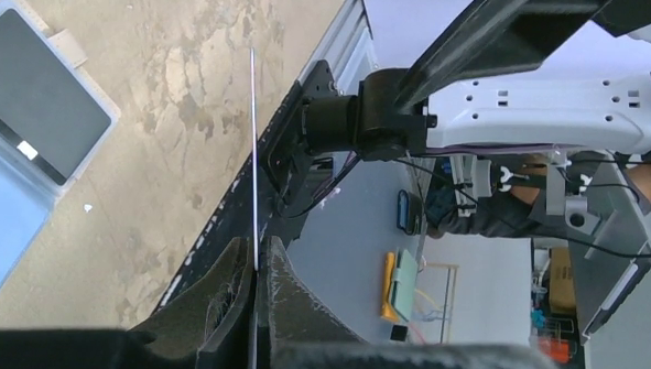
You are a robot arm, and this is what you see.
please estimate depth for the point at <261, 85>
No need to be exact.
Close to 19 in.
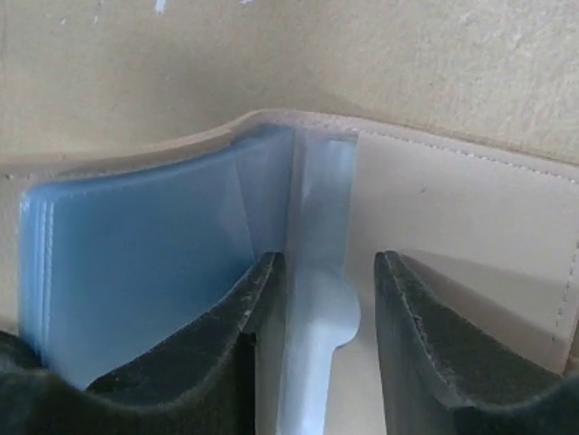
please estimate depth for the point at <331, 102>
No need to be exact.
Close to 6 in.
